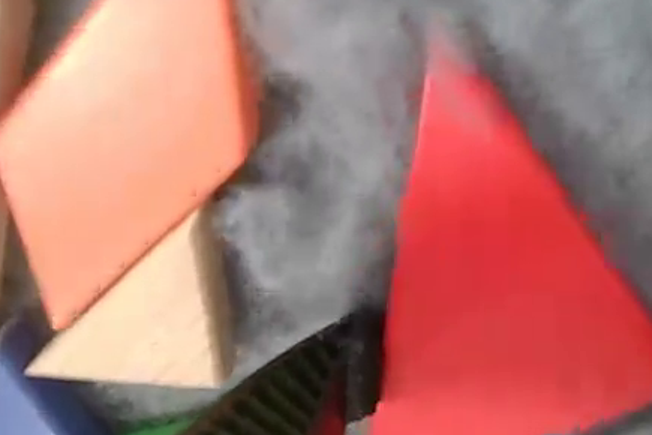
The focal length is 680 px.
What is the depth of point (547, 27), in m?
0.088
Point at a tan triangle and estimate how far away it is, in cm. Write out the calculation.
Pixel: (158, 329)
Edge pixels: (112, 287), (202, 385)
Apparent size = √((202 − 112)² + (385 − 287)²) = 133 px
Actual size ≈ 2.2 cm
Distance = focal length × actual size / apparent size = 680 × 2.2 / 133 = 11.2 cm
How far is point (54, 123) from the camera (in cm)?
9.2
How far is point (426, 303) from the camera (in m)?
0.106
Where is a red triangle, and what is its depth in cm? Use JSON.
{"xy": [523, 344], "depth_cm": 10.7}
